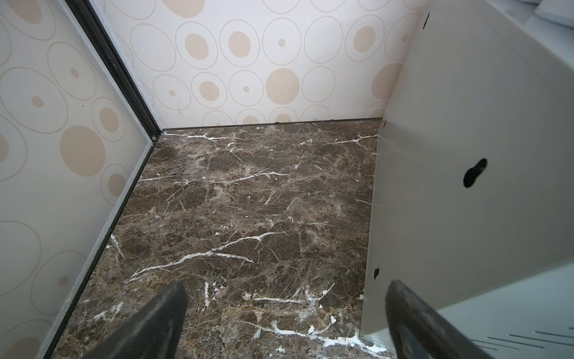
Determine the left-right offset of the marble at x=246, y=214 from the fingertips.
From here, 3.2 inches left.
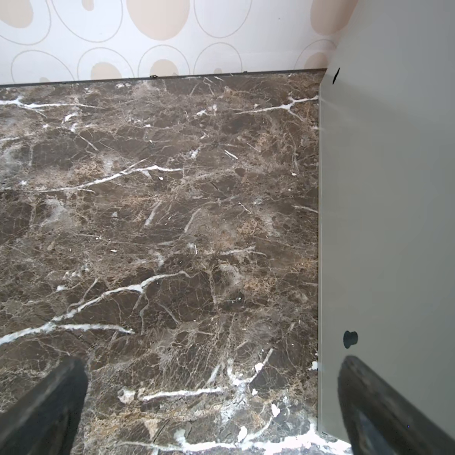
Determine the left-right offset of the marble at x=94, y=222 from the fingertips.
From here, 5.9 inches left.
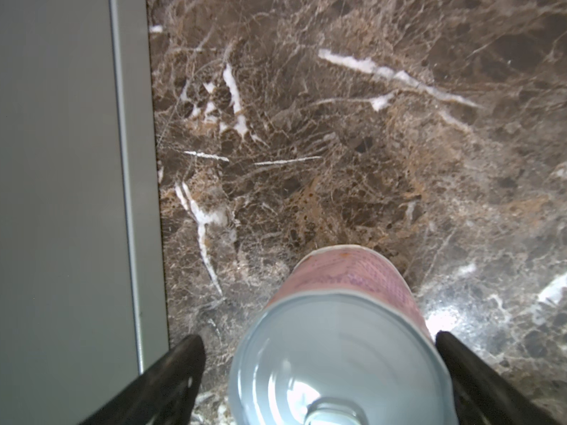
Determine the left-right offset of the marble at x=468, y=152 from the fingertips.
From here, 3.0 inches right.
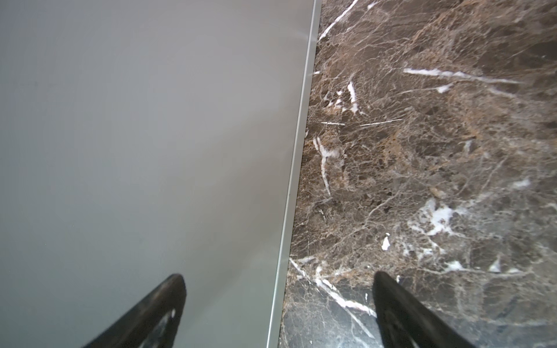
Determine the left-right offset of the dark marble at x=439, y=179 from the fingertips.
From here, 5.6 inches right.
